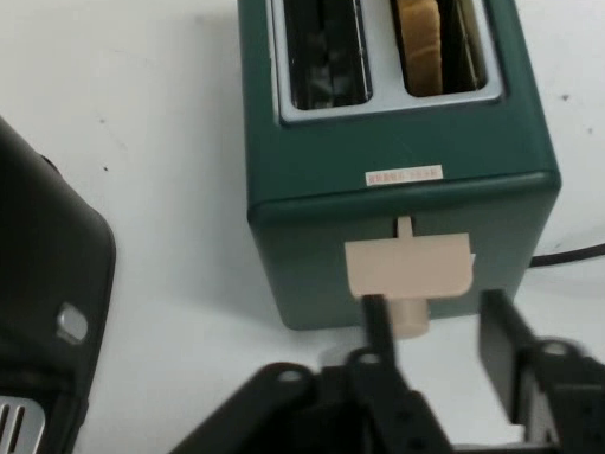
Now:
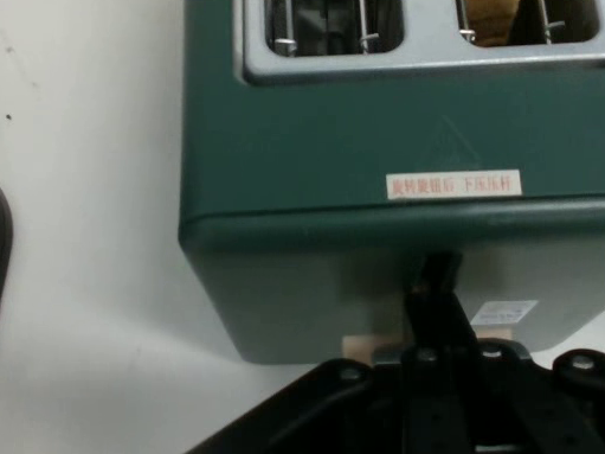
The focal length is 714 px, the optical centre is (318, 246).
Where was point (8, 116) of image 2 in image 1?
[105, 169]
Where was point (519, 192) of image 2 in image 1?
[441, 177]
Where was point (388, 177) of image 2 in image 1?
[366, 173]
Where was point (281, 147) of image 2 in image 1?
[304, 161]
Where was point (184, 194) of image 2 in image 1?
[249, 192]
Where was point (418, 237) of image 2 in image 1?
[386, 207]
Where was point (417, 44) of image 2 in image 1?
[380, 98]
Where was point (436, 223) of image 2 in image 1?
[395, 198]
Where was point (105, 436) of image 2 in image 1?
[190, 389]
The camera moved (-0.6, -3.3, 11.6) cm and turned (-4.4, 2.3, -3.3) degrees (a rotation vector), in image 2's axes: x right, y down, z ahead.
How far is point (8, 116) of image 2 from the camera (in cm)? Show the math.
In image 1: (105, 169)
Lens distortion: small
With the camera's turn undone = (105, 169) rotated by (4.4, -2.3, 3.3) degrees = (77, 98)
Disparity in x = 77 - 8 = 69 px
Pixels from centre = 77 - 318 = -241 px
Depth = (focal length · move right - pixels from centre · move ahead) / disparity = (714 · (-0.6) - (-241) · 11.6) / 69 = (-428.4 - (-2795.6)) / 69 = 2367.2 / 69 = 34.3 cm
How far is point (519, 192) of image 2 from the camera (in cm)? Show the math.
In image 1: (441, 177)
Lens distortion: small
With the camera's turn undone = (441, 177) rotated by (4.4, -2.3, 3.3) degrees = (418, 128)
Disparity in x = 418 - 519 = -101 px
Pixels from centre = 418 - 318 = 100 px
Depth = (focal length · move right - pixels from centre · move ahead) / disparity = (714 · (-0.6) - 100 · 11.6) / (-101) = (-428.4 - 1160) / (-101) = -1588.4 / (-101) = 15.7 cm
